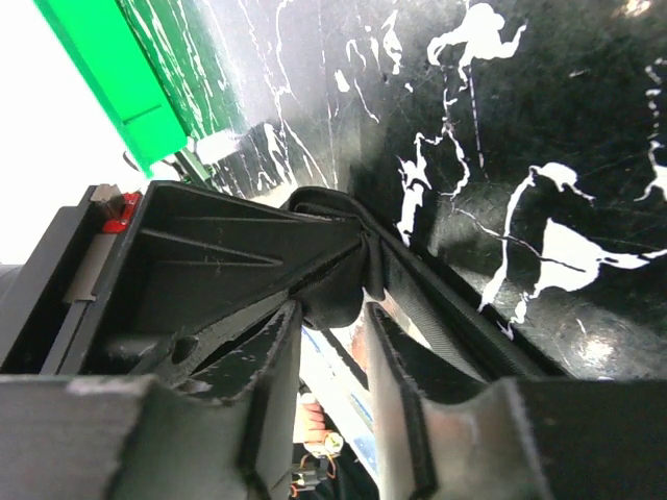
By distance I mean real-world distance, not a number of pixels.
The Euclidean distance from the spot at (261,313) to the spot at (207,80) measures 180 millimetres.
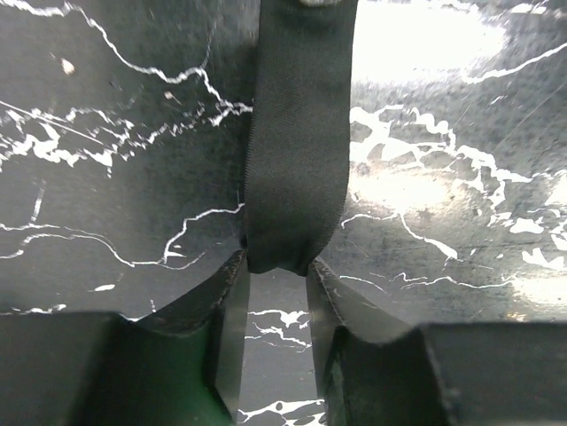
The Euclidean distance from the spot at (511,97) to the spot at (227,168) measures 120 millimetres.
